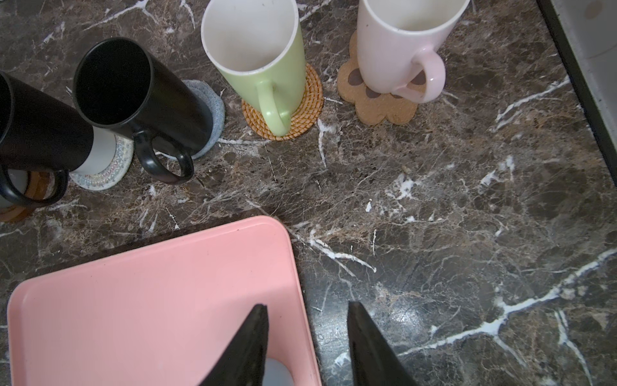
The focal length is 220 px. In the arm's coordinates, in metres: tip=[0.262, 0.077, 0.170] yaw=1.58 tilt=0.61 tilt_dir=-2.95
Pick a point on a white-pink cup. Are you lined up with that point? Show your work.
White-pink cup: at (400, 43)
Where the gripper would land, going straight down: (326, 258)
Gap right in the image ≈ 0.063 m
Gap up in the image ≈ 0.166 m
Image right, in the arm's axes = (cos(yaw), sin(yaw)) = (cos(1.58), sin(1.58)) = (-0.009, 1.000)
Image up, in the arm's axes = (-sin(yaw), cos(yaw)) = (-1.000, -0.009)
Move = gap right * image right + gap up * image up = 0.063 * (-0.009, 1.000) + 0.166 * (-1.000, -0.009) = (-0.167, 0.062) m
New position = tip + move = (0.262, 0.077) + (-0.167, 0.062) = (0.095, 0.139) m
Length of the move = sqrt((-0.167)^2 + 0.062^2) = 0.178 m
Lined up (within 0.02 m)? 0.178 >= 0.02, so no
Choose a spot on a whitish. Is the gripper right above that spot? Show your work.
Whitish: at (107, 166)
Where the gripper would land, going straight down: (326, 258)
Gap right in the image ≈ -0.296 m
Gap up in the image ≈ 0.107 m
Image right, in the arm's axes = (cos(yaw), sin(yaw)) = (cos(1.58), sin(1.58)) = (-0.009, 1.000)
Image up, in the arm's axes = (-sin(yaw), cos(yaw)) = (-1.000, -0.009)
Move = gap right * image right + gap up * image up = -0.296 * (-0.009, 1.000) + 0.107 * (-1.000, -0.009) = (-0.104, -0.297) m
New position = tip + move = (0.262, 0.077) + (-0.104, -0.297) = (0.158, -0.220) m
Length of the move = sqrt((-0.104)^2 + (-0.297)^2) = 0.315 m
Lined up (within 0.02 m)? 0.315 >= 0.02, so no
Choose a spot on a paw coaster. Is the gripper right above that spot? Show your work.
Paw coaster: at (377, 104)
Where the gripper would land, going straight down: (326, 258)
Gap right in the image ≈ 0.062 m
Gap up in the image ≈ 0.170 m
Image right, in the arm's axes = (cos(yaw), sin(yaw)) = (cos(1.58), sin(1.58)) = (-0.009, 1.000)
Image up, in the arm's axes = (-sin(yaw), cos(yaw)) = (-1.000, -0.009)
Move = gap right * image right + gap up * image up = 0.062 * (-0.009, 1.000) + 0.170 * (-1.000, -0.009) = (-0.171, 0.060) m
New position = tip + move = (0.262, 0.077) + (-0.171, 0.060) = (0.091, 0.137) m
Length of the move = sqrt((-0.171)^2 + 0.060^2) = 0.181 m
Lined up (within 0.02 m)? 0.181 >= 0.02, so no
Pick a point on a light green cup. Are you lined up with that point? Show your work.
Light green cup: at (263, 50)
Where the gripper would land, going straight down: (326, 258)
Gap right in the image ≈ -0.066 m
Gap up in the image ≈ 0.214 m
Image right, in the arm's axes = (cos(yaw), sin(yaw)) = (cos(1.58), sin(1.58)) = (-0.009, 1.000)
Image up, in the arm's axes = (-sin(yaw), cos(yaw)) = (-1.000, -0.009)
Move = gap right * image right + gap up * image up = -0.066 * (-0.009, 1.000) + 0.214 * (-1.000, -0.009) = (-0.213, -0.068) m
New position = tip + move = (0.262, 0.077) + (-0.213, -0.068) = (0.049, 0.009) m
Length of the move = sqrt((-0.213)^2 + (-0.068)^2) = 0.224 m
Lined up (within 0.02 m)? 0.224 >= 0.02, so no
